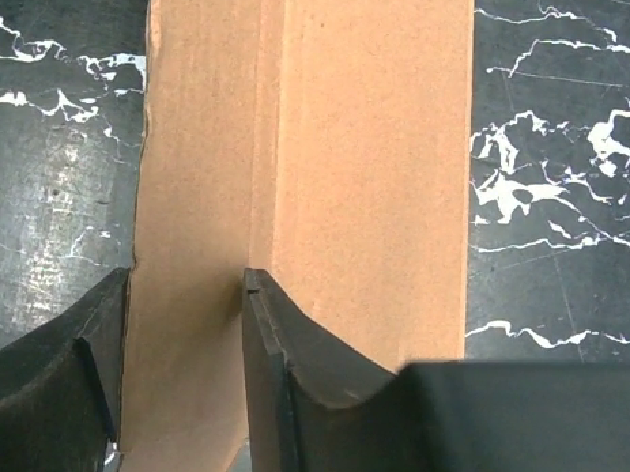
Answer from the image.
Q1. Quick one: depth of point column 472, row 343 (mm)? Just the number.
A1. 280

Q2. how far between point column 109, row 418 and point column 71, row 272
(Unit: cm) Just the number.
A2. 15.2

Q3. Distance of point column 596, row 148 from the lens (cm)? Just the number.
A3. 28.8

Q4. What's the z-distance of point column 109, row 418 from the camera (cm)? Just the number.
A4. 10.8

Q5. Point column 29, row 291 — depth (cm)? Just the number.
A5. 24.0

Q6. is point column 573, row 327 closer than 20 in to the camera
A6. Yes

